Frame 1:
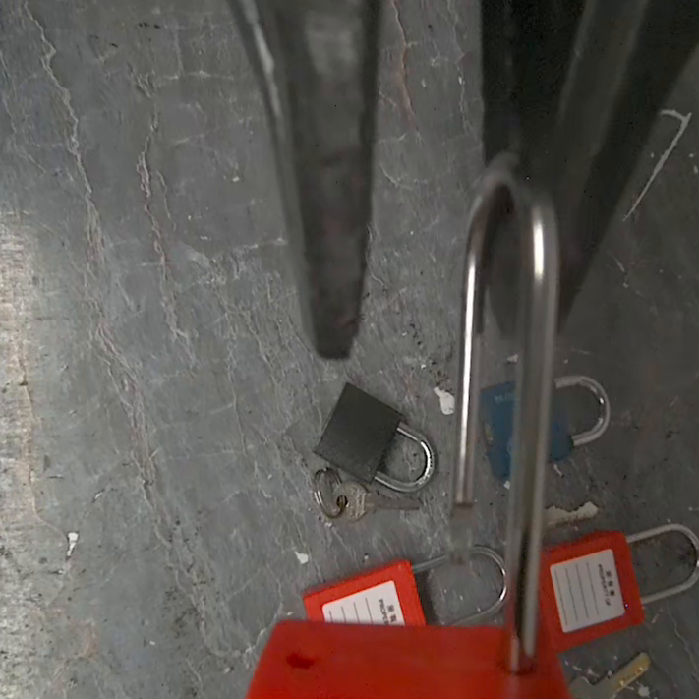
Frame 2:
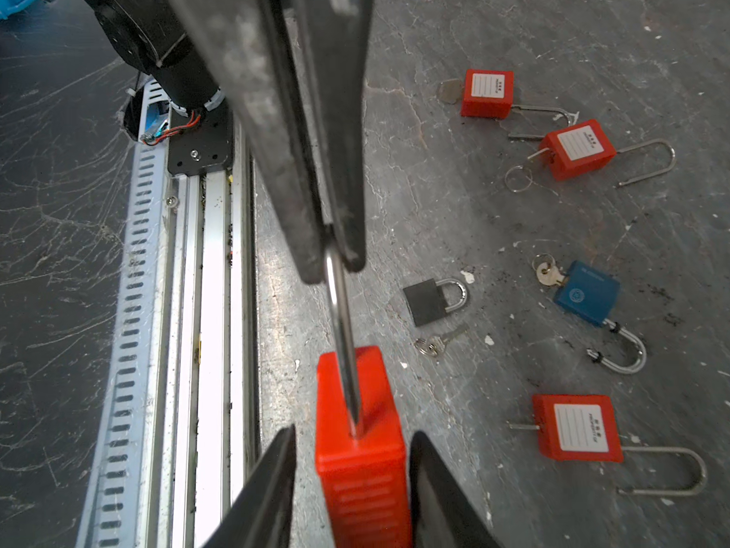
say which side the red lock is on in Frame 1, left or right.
Right.
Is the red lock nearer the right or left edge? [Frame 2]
Right.
